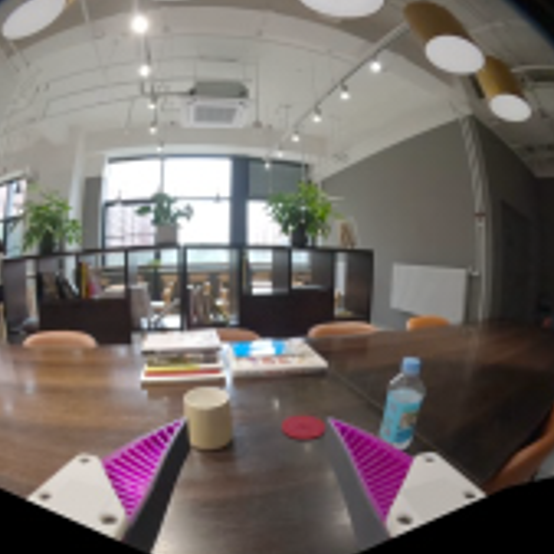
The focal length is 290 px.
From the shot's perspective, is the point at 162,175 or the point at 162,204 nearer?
the point at 162,204

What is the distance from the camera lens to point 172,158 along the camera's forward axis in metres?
6.26

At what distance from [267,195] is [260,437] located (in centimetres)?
699.9

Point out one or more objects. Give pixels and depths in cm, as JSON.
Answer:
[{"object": "cream-coloured cup", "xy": [208, 421], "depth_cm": 43.3}, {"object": "blue label", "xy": [401, 404], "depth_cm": 41.3}, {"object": "small red lid", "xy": [303, 431], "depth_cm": 50.4}, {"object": "dark wooden table", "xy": [18, 404], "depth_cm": 43.1}]

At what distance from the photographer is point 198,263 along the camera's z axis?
20.686 feet

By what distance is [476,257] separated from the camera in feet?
9.28

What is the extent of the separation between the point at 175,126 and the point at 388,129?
4495 mm

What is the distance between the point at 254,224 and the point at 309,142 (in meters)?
2.50

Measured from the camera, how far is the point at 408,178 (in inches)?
160.04

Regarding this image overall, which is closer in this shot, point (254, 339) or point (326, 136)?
point (254, 339)

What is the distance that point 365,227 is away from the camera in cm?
538.0

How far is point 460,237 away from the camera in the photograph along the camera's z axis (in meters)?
3.14

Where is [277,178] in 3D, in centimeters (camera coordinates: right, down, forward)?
(3.4, -254.6, 710.9)

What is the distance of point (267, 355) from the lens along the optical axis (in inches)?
34.88

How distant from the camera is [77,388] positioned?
596 mm

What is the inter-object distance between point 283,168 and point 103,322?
644.4cm

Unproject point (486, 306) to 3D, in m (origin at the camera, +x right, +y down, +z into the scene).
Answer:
(2.488, 0.252, 2.675)

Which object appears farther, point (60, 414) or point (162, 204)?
point (162, 204)
